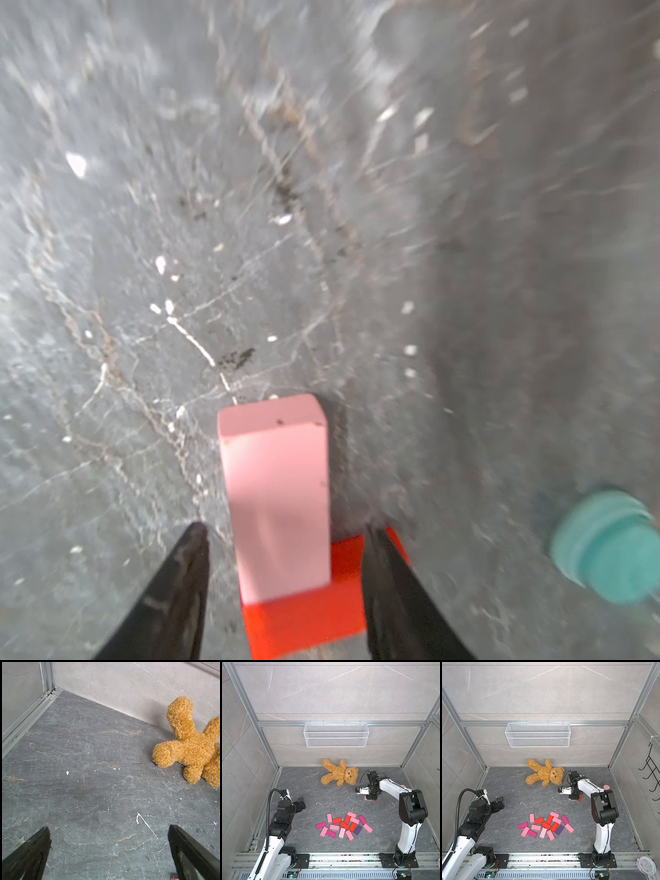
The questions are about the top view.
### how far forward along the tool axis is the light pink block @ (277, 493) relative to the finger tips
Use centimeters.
1.4

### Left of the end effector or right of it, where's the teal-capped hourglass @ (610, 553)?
right

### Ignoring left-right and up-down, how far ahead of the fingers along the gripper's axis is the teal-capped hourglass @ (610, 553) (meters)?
0.033

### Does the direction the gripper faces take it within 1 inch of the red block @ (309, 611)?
no

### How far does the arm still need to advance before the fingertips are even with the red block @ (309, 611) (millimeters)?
10

